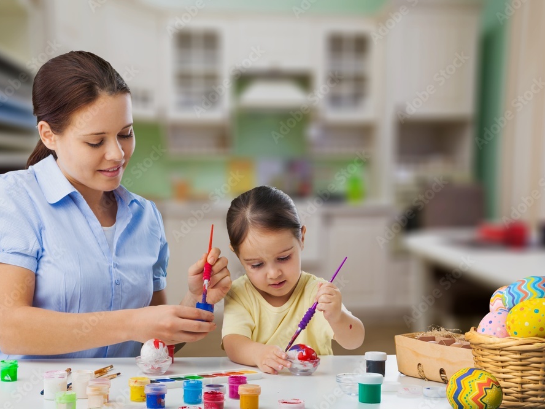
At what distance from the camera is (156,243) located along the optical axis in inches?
55.0

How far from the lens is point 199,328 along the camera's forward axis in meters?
1.10

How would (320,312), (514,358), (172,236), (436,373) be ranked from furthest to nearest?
(172,236) > (320,312) > (436,373) > (514,358)

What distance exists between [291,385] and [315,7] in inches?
184

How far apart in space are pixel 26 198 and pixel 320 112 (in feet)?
13.2

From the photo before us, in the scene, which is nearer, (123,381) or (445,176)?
(123,381)

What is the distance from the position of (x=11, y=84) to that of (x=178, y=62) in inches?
82.1

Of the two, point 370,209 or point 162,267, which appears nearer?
point 162,267

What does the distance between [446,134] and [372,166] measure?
709 millimetres

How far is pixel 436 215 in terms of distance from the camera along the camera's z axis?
13.1 feet

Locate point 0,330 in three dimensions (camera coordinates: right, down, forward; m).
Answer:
(-0.50, 0.23, 1.14)

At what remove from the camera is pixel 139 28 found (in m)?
4.78

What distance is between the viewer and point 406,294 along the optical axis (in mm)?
5034

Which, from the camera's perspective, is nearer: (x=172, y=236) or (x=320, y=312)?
(x=320, y=312)

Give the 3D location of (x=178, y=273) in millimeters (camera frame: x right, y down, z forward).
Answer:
(-697, 511, 4558)

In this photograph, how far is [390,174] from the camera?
4985 millimetres

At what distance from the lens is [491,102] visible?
517 cm

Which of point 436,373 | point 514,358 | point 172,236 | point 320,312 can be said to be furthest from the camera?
point 172,236

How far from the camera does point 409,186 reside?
5.01m

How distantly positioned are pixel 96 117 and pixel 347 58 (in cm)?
422

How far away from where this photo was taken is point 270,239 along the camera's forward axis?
1241 millimetres

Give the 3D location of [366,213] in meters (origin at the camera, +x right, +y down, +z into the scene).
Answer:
(0.74, 0.07, 4.88)

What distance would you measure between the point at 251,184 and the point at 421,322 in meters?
2.26
